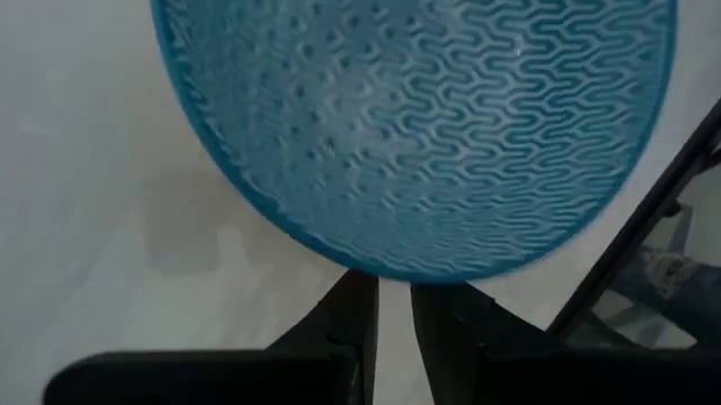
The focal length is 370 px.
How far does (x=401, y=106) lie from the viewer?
10.5 centimetres

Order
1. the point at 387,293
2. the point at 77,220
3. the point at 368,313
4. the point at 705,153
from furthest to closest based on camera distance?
the point at 705,153
the point at 387,293
the point at 77,220
the point at 368,313

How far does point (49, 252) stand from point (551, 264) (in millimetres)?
206

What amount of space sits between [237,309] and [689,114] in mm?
230

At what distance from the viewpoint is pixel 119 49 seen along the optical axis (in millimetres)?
119

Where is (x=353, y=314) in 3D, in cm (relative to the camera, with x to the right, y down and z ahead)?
(-0.1, 2.1, 6.8)

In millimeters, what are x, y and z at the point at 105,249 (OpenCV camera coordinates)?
(-90, 17, 131)

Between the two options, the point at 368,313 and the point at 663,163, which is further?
the point at 663,163

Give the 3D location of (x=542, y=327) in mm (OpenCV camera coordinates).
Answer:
(92, 64, 186)

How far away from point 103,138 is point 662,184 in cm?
24.6

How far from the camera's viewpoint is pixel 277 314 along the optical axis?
0.494ft

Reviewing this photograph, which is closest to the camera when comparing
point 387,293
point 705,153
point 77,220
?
point 77,220

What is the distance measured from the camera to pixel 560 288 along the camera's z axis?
18.3 centimetres

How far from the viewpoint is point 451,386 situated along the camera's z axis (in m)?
0.071

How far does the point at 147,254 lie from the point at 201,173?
36mm

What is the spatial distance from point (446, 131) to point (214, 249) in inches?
3.72

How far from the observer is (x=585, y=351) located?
35 millimetres

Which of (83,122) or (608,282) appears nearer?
(83,122)

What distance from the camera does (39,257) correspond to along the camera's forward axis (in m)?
0.126

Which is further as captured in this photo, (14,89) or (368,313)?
(14,89)

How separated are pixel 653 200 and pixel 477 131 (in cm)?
14.2

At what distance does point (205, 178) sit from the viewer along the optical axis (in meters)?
0.134

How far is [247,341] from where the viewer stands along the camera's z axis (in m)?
0.150
